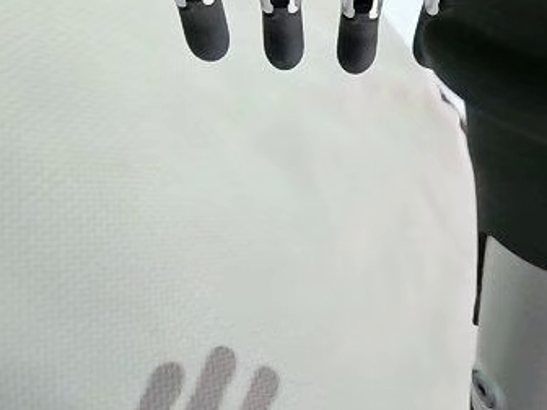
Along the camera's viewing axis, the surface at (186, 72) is 0.27 meters out.
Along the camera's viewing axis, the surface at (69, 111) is 0.22 meters out.
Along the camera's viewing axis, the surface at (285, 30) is 0.16 meters out.
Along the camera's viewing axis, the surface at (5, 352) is 0.20 meters out.
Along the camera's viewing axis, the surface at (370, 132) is 0.38 meters out.
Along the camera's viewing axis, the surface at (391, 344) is 0.32 meters out.
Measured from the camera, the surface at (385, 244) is 0.35 meters away.
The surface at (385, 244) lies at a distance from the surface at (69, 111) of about 0.22 meters.
